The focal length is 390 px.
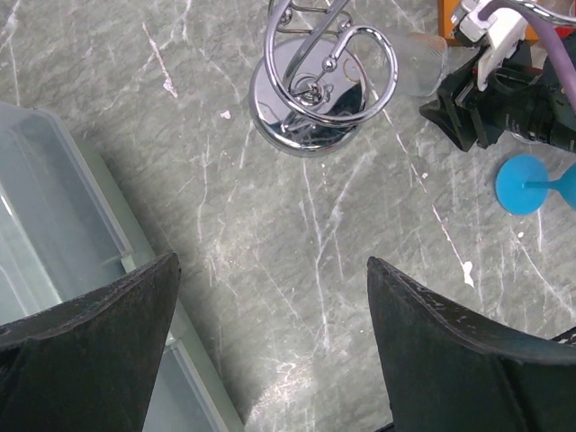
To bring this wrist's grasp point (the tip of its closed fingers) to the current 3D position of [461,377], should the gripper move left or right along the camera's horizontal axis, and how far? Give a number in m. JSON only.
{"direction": "right", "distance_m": 0.038}

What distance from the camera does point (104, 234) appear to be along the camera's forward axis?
1.175 feet

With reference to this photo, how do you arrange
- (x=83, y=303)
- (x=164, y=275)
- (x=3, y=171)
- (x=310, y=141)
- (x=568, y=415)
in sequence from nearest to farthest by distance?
(x=568, y=415)
(x=83, y=303)
(x=164, y=275)
(x=3, y=171)
(x=310, y=141)

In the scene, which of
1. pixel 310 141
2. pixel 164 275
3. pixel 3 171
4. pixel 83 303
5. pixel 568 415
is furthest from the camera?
pixel 310 141

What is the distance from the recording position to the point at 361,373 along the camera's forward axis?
1.567ft

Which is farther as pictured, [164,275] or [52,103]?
[52,103]

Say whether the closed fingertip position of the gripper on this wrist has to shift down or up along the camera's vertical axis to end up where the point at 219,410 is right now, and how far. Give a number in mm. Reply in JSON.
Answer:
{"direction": "down", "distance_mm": 183}

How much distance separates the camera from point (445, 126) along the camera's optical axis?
0.436 metres

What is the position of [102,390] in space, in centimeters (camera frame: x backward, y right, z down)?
(-8.8, -4.3, 4.0)

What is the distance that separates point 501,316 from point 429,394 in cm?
47.1

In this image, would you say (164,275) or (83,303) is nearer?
(83,303)

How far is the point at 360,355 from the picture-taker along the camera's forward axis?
18.83 inches

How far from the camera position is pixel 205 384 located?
0.397 m

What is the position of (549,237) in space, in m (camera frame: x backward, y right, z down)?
(-0.488, 0.331, 0.027)

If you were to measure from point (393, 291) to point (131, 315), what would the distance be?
0.074 meters

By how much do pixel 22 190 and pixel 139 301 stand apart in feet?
0.841

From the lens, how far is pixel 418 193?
1.597 feet

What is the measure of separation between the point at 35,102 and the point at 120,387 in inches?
19.97

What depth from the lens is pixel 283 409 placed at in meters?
0.474

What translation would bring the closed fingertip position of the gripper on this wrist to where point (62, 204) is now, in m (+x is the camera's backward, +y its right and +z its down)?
(-0.186, -0.189, -0.028)

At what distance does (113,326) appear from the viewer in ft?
0.308

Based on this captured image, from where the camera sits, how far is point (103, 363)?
8.9 cm

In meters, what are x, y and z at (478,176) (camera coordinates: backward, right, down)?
(-0.489, 0.240, -0.049)

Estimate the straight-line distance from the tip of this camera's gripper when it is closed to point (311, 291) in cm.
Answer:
34.1

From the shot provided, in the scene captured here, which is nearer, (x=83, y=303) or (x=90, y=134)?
(x=83, y=303)

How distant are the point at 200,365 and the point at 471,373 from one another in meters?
0.384

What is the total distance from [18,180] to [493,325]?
1.115 feet
